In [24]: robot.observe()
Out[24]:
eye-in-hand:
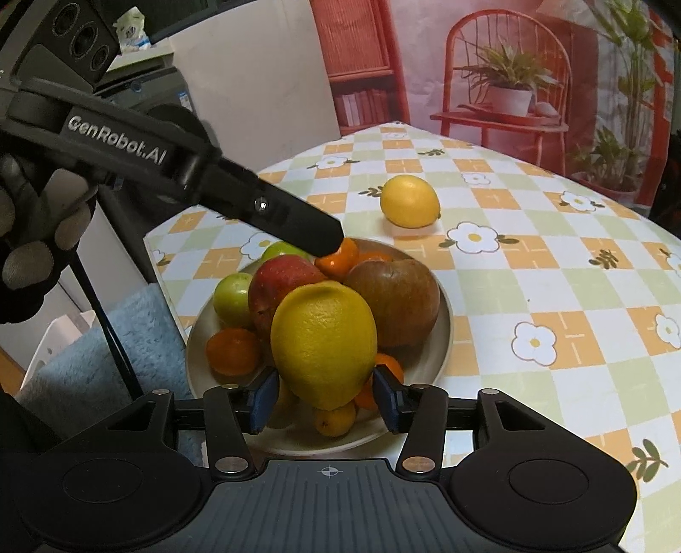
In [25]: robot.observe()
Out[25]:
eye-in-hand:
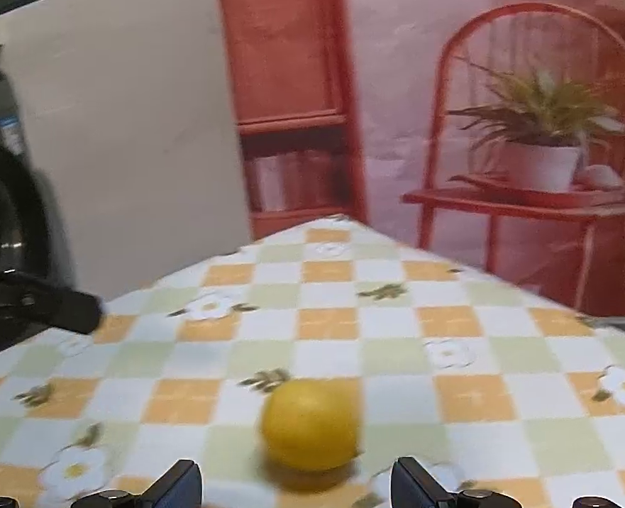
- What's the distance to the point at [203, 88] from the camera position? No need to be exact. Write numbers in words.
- one hundred seventeen centimetres
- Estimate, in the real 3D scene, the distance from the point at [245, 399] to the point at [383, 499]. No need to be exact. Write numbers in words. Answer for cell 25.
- fourteen centimetres
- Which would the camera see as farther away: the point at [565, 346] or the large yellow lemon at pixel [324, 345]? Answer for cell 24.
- the point at [565, 346]
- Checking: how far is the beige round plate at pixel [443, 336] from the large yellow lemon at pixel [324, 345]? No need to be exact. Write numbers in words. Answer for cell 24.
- eleven centimetres
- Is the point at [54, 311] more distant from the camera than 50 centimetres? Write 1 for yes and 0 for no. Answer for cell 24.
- 1
